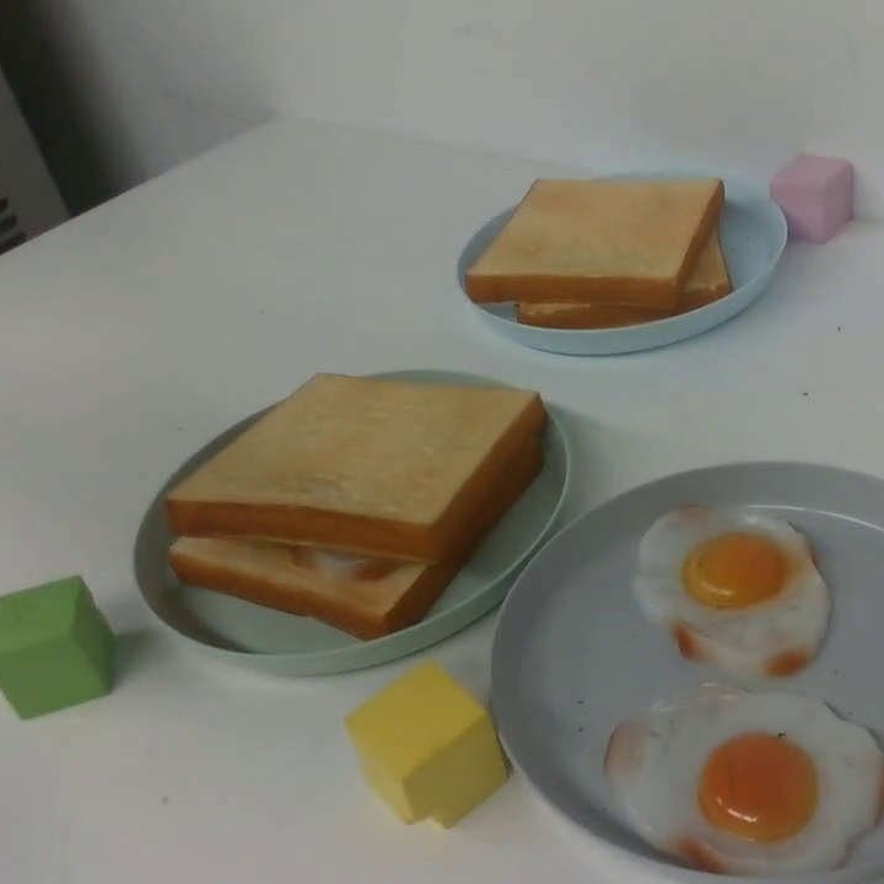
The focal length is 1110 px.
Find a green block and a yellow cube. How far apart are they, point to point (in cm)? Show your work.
Green block: pixel (49, 636), depth ~ 42.0 cm
Yellow cube: pixel (420, 728), depth ~ 35.8 cm
Gap across the image ~ 15.0 cm
Depth gap = 42.0 - 35.8 = 6.2 cm
Distance = sqrt(gap across the image**2 + depth gap**2) = sqrt(15.0**2 + 6.2**2) = 16.2 cm
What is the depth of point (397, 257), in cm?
70.7
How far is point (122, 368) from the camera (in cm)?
64.7
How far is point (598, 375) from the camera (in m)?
0.566
